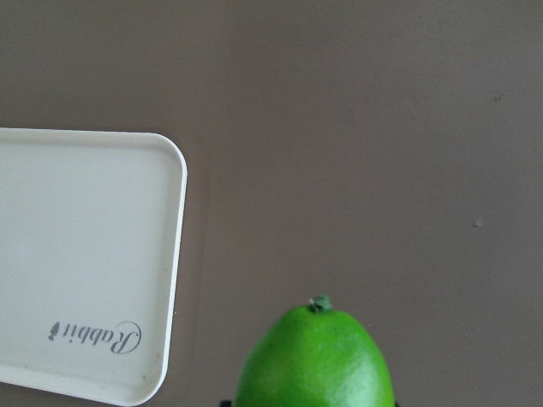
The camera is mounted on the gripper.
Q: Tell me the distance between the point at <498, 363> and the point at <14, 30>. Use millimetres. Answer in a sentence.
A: The actual distance between the point at <498, 363> and the point at <14, 30> is close to 508 mm.
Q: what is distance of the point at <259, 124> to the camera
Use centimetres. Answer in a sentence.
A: In camera coordinates, the point at <259, 124> has a depth of 32.4 cm.
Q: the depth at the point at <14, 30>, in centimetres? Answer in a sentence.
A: The distance from the camera to the point at <14, 30> is 38.5 cm.
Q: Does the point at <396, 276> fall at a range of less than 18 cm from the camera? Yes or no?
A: no
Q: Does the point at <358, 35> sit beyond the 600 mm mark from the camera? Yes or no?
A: no
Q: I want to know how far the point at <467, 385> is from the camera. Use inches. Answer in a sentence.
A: Measured from the camera, the point at <467, 385> is 10.9 in away.
